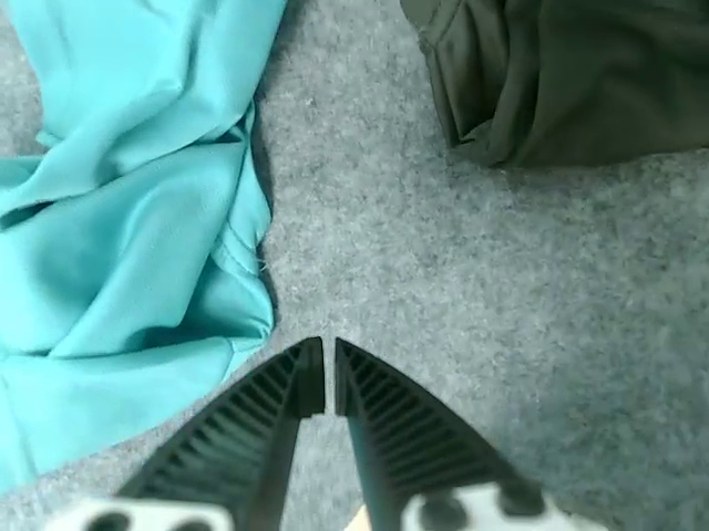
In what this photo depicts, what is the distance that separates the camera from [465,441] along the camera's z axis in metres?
0.09

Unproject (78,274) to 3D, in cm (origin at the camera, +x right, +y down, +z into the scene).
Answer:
(-8.4, 0.5, 16.0)

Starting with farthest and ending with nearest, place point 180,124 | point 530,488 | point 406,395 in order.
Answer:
point 180,124 > point 406,395 > point 530,488

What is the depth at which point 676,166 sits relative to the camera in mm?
175

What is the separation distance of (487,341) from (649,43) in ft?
0.37

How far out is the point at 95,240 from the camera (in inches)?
6.32

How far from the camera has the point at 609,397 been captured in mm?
187

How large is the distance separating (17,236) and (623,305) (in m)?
0.20

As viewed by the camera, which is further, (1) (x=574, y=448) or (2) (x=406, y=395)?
(1) (x=574, y=448)

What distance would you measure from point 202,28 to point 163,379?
0.378 feet

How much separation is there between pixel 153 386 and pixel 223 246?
0.05 meters

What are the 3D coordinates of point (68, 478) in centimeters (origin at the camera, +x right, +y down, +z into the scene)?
(-11.8, 9.3, 21.5)

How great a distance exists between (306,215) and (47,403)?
0.11m

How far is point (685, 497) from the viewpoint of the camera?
19.0 cm

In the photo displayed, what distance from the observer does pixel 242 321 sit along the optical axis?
0.611 feet

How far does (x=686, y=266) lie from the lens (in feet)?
0.59

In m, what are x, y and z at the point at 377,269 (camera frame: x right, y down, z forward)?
(0.012, 0.004, 0.187)

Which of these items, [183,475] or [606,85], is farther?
[606,85]

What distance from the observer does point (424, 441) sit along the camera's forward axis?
9.2 centimetres

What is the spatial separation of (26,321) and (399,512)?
0.442 feet

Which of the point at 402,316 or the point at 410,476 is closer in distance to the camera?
the point at 410,476

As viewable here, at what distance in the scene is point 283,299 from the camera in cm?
19.1

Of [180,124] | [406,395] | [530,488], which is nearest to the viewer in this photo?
[530,488]
